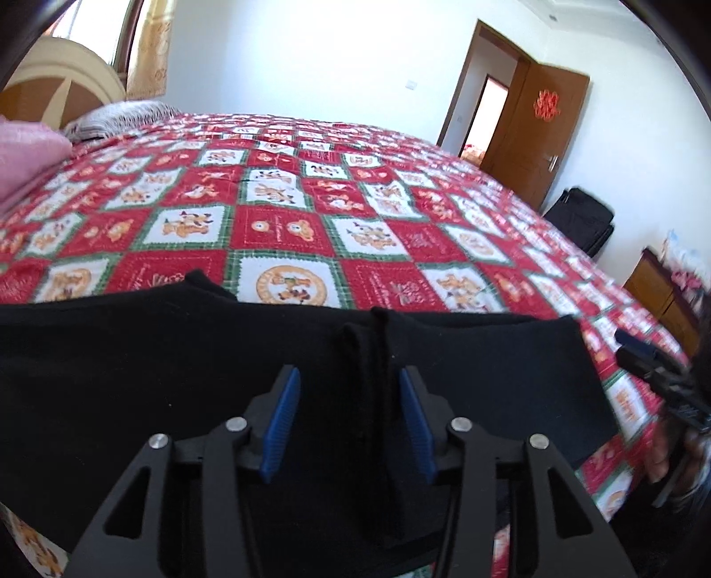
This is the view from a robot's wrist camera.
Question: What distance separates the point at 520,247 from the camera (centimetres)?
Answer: About 41.6 cm

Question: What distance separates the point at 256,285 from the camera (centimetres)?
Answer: About 18.4 cm

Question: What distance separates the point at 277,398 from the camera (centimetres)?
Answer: About 8.8 cm

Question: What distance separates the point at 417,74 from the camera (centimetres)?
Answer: About 166.3 cm

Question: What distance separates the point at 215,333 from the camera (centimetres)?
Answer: About 12.7 cm

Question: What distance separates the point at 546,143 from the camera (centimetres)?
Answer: About 170.0 cm

